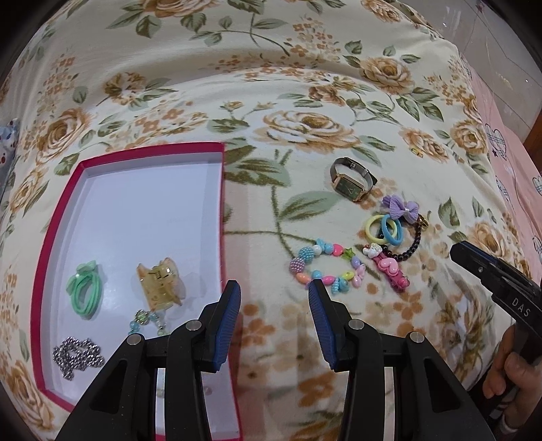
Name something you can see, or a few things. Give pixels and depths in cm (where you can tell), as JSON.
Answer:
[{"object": "dark bead bracelet", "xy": [413, 246]}, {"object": "silver bead chain", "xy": [76, 356]}, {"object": "colourful bead bracelet", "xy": [327, 267]}, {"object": "purple bow", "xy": [400, 209], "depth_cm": 20.7}, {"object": "watch", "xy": [352, 181], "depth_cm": 22.0}, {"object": "pink clip", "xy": [389, 269], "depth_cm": 17.6}]

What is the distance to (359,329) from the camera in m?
0.073

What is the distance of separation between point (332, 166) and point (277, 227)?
11.3 cm

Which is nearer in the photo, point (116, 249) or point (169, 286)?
point (169, 286)

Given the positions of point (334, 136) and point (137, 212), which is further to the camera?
point (334, 136)

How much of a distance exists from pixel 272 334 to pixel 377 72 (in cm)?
64.6

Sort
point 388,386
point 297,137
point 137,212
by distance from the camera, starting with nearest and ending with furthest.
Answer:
point 388,386, point 137,212, point 297,137

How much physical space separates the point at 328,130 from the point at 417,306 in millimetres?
276

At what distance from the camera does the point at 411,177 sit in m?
0.264

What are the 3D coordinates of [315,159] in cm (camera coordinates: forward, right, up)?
(25.7, 5.4, 9.4)

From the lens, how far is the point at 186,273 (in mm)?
168

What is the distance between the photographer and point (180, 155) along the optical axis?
0.734 ft

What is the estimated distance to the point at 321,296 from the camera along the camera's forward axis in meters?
0.099

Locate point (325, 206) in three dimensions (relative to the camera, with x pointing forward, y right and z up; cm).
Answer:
(22.1, 5.6, 2.8)

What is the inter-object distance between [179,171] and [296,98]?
0.890 feet

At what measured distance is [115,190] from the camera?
0.198 meters

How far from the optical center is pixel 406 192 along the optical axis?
0.810ft

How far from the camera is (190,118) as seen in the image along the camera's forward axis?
29.0 cm
